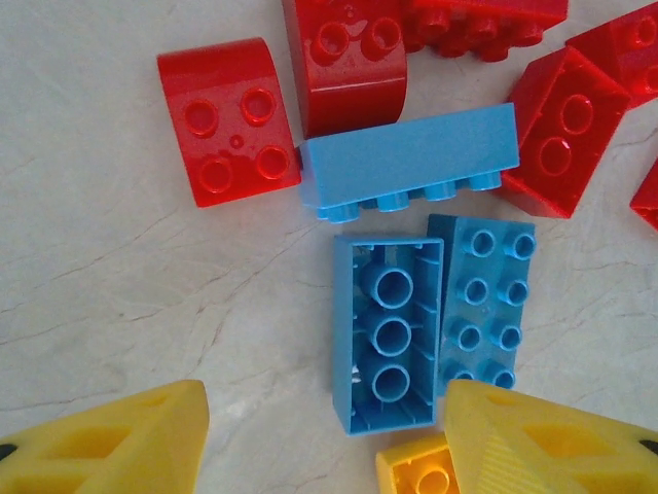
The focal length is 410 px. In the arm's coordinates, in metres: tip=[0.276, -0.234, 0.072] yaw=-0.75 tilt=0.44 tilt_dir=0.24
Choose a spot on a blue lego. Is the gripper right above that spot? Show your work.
Blue lego: pixel (382, 167)
Spot straight below the gripper: (287, 333)
Offset right in the image ~ 0.022 m
Offset up in the image ~ 0.055 m
Image right, in the arm's axes = (cos(yaw), sin(yaw)) = (cos(-0.75), sin(-0.75)) = (0.732, -0.682)
Image up, in the arm's axes = (-sin(yaw), cos(yaw)) = (0.682, 0.732)
Move = offset right * image right + offset up * image up = 0.022 * (0.732, -0.682) + 0.055 * (0.682, 0.732) = (0.054, 0.025) m
Goal = tip + move = (0.276, -0.234) + (0.054, 0.025) = (0.330, -0.209) m
Distance to move = sqrt(0.054**2 + 0.025**2) = 0.060 m
Lined up (within 0.02 m)? 0.060 >= 0.02, so no
